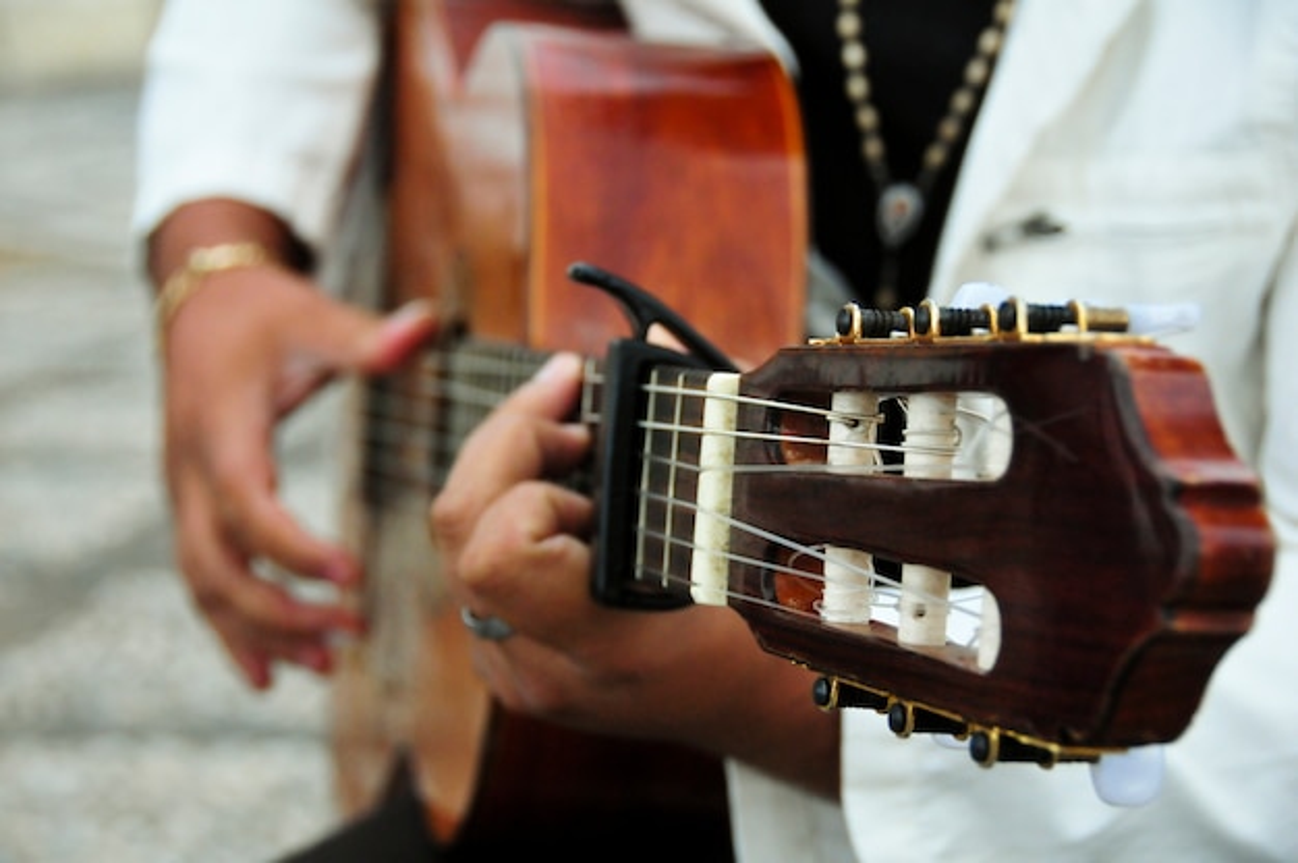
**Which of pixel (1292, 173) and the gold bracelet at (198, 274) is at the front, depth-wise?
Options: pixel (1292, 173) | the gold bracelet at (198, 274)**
pixel (1292, 173)

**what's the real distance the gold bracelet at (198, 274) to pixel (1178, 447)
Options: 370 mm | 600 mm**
600 mm

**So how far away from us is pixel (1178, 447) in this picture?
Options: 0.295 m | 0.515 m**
0.515 m

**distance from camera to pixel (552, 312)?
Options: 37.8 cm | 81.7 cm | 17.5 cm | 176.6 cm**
81.7 cm

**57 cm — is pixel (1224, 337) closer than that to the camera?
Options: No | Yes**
No

